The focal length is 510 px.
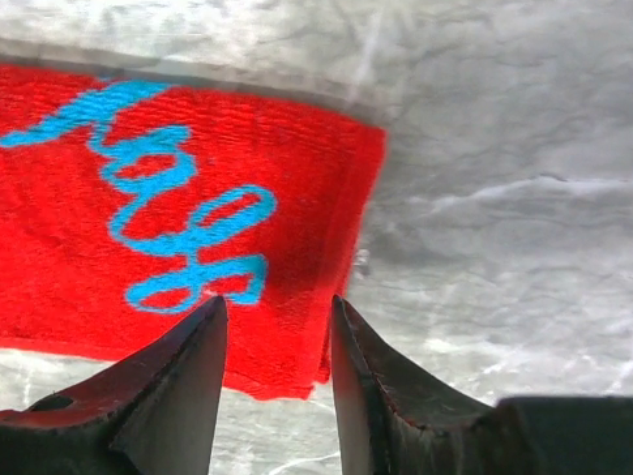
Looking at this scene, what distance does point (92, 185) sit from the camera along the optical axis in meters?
0.143

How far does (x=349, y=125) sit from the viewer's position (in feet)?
0.409

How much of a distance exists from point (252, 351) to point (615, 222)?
12.3 centimetres

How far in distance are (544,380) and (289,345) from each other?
0.325 ft

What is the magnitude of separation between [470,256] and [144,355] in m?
0.099

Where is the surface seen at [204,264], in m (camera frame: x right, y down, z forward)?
(-0.036, 0.008, 0.161)

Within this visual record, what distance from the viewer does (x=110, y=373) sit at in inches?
3.53

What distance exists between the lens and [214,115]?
4.90 inches

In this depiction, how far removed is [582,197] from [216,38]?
100 mm

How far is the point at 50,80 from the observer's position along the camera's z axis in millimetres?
122

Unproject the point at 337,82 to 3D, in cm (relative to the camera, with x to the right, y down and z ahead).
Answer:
(0.5, -3.6, 12.0)

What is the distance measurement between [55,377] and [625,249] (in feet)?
0.786

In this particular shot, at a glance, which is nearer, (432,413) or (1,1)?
(432,413)

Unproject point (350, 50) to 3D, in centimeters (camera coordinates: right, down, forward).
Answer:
(0.7, -4.1, 11.4)

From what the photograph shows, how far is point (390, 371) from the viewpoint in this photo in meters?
0.092

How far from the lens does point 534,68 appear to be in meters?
0.113

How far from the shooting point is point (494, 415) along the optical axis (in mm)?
37

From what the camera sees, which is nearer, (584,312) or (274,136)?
(274,136)

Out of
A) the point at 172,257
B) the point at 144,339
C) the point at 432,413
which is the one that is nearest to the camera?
the point at 432,413

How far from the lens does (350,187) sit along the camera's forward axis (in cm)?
13.6

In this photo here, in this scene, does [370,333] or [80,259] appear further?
[80,259]

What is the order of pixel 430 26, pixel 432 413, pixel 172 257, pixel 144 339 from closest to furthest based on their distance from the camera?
pixel 432 413 < pixel 430 26 < pixel 172 257 < pixel 144 339

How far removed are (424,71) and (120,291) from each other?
0.402 ft
